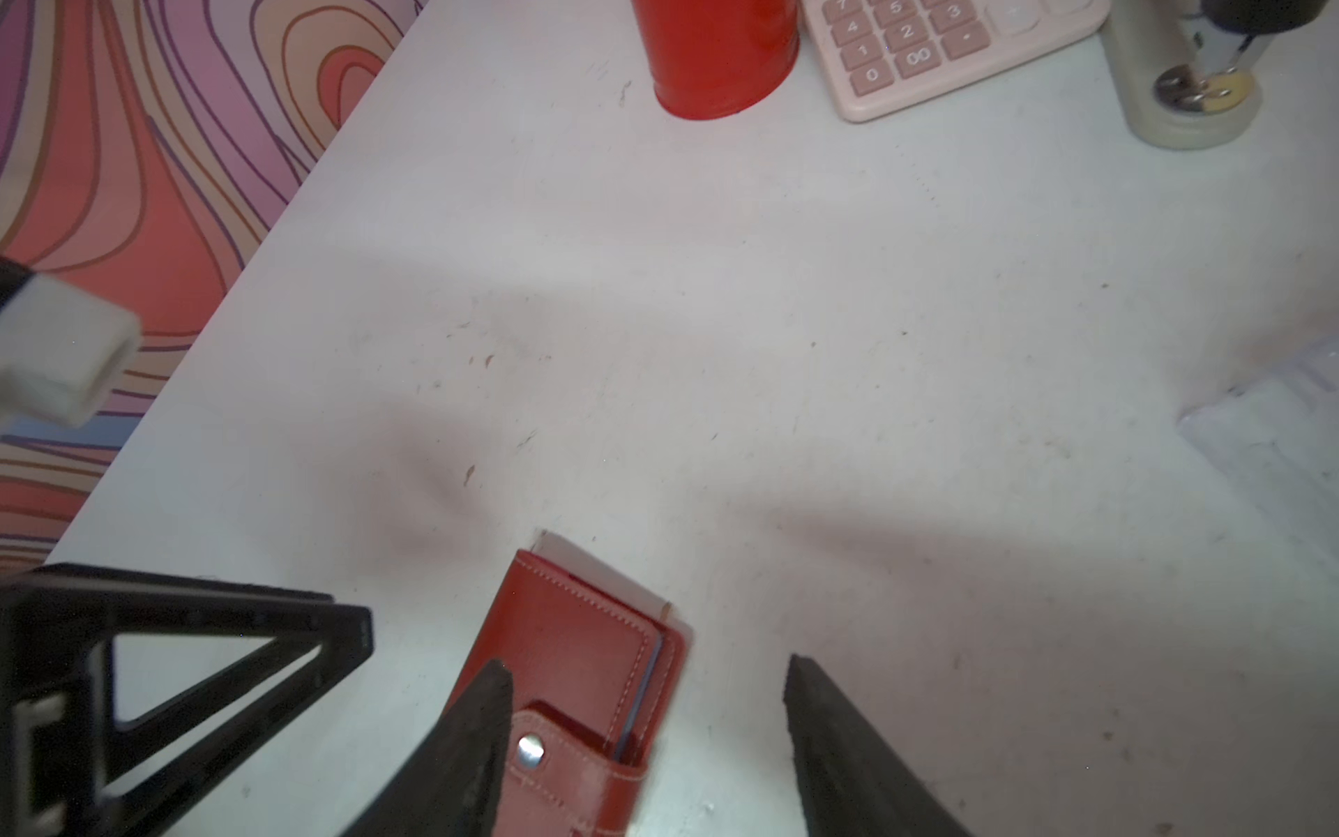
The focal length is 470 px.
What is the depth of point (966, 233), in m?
0.205
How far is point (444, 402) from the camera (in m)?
0.268
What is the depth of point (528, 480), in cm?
22.9
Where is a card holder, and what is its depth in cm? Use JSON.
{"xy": [593, 658], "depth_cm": 17.1}
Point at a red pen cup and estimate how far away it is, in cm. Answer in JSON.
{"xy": [722, 47], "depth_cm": 25.1}
